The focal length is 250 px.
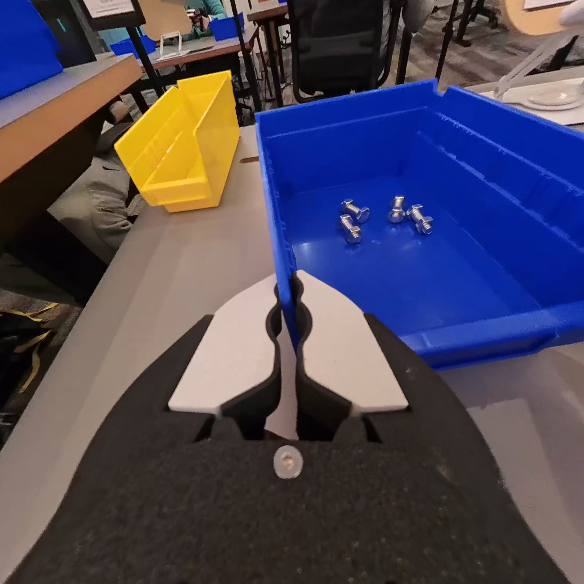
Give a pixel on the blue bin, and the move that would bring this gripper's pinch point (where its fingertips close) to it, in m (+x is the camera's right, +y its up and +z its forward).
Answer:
[442,309], offset (0.129, -0.024, 0.064)

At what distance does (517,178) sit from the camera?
0.655 ft

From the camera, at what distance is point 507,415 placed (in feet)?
0.54

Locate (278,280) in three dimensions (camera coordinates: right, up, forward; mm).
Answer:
(-6, 5, 115)

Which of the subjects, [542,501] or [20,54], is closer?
[542,501]

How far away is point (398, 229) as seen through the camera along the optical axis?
274mm

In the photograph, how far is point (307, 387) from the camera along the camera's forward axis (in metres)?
0.07

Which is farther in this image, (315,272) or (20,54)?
(20,54)

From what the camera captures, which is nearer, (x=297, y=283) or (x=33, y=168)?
(x=297, y=283)

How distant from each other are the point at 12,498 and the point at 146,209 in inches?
14.33

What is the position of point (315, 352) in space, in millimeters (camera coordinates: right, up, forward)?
(8, -19, 79)

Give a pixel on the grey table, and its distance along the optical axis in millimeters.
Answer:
(189,284), 284 millimeters

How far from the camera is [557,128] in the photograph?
0.560 ft

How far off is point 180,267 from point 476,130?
343mm

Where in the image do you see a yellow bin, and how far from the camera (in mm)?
(183,148), 440 mm

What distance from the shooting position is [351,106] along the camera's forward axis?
284 mm

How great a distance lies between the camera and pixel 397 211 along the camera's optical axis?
27.3 centimetres

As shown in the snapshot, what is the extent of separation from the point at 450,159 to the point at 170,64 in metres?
2.23

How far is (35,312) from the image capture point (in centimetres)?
140.3

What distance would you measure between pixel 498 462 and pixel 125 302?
0.36m
